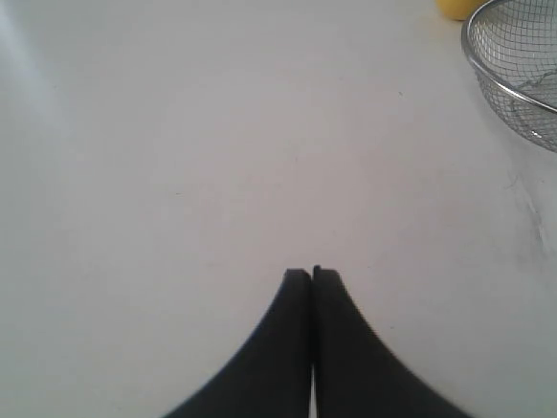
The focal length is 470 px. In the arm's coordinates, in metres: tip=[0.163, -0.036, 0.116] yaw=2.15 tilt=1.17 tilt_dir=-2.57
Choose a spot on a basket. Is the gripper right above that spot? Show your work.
Basket: at (507, 88)
Spot straight below the gripper: below the picture
Error right in the picture: about 0.129 m
Error up in the picture: about 0.193 m
Picture right, in the arm's axes = (cos(yaw), sin(yaw)) = (cos(2.15), sin(2.15)) = (-0.547, 0.837)
Picture up, in the arm's axes = (-sin(yaw), cos(yaw)) = (-0.837, -0.547)
Move = error right * picture right + error up * picture up = 0.129 * (-0.547, 0.837) + 0.193 * (-0.837, -0.547) = (-0.232, 0.002) m
New position = tip + move = (0.163, -0.036) + (-0.232, 0.002) = (-0.069, -0.034) m
Length of the move = sqrt((-0.232)^2 + 0.002^2) = 0.232 m
Lined up (within 0.02 m)? 0.232 >= 0.02, so no
